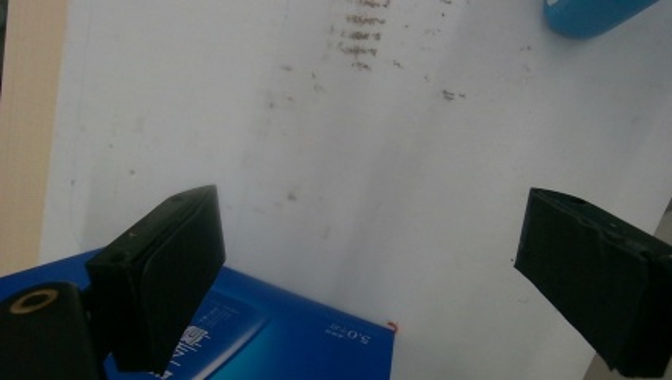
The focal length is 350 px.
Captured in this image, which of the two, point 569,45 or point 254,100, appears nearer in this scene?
point 569,45

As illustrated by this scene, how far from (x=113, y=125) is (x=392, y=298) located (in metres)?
0.291

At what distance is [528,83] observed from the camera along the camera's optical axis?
0.240 metres

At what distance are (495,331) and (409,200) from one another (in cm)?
12.3

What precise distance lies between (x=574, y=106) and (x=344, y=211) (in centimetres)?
18.0

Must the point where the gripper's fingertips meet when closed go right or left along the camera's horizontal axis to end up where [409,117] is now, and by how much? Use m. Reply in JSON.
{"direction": "right", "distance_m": 0.045}

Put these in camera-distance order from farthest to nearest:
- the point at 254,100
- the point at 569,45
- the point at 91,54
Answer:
the point at 91,54
the point at 254,100
the point at 569,45

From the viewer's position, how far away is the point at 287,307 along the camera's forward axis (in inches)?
10.60

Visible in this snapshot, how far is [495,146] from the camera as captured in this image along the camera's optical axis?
0.249 metres

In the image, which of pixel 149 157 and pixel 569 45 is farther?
pixel 149 157

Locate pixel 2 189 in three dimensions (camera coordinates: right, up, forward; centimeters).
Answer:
(-34.1, 0.1, 34.9)

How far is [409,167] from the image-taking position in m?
0.263

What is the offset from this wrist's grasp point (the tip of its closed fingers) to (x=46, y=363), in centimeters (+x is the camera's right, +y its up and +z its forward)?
(-5.1, -1.7, -6.5)

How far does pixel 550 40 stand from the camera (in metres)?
0.234

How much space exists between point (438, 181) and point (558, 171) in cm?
8.3

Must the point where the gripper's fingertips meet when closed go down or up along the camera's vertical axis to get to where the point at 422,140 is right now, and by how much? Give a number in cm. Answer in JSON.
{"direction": "up", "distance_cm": 4.5}

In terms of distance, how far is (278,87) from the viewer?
0.276 m

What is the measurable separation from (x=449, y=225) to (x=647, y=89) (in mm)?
157

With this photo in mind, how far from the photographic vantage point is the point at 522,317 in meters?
0.261

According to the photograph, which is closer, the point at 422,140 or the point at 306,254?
the point at 422,140

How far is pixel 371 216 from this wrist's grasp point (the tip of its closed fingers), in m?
0.162

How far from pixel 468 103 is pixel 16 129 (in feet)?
1.372

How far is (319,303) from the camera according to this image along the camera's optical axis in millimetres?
290

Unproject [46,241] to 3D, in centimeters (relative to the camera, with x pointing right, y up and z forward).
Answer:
(-29.4, -5.2, 34.6)

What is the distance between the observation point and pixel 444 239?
265 millimetres

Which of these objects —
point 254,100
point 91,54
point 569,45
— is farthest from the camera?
point 91,54

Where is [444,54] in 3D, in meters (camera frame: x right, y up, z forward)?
(0.078, 0.098, 0.248)
